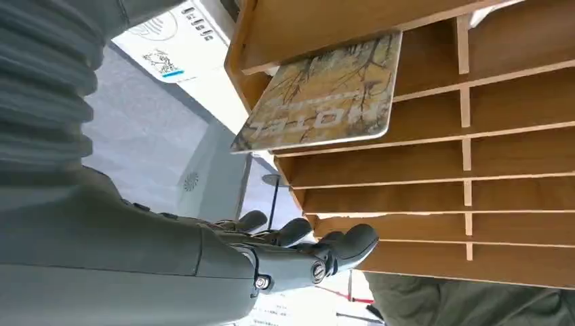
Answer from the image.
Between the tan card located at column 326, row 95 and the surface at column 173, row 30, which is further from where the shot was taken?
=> the surface at column 173, row 30
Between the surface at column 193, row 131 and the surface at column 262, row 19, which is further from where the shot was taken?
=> the surface at column 193, row 131
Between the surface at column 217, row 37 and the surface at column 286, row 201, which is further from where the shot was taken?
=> the surface at column 286, row 201
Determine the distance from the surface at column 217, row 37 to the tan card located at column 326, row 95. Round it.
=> 11 centimetres
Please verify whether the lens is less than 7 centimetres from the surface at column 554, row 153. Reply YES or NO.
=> NO
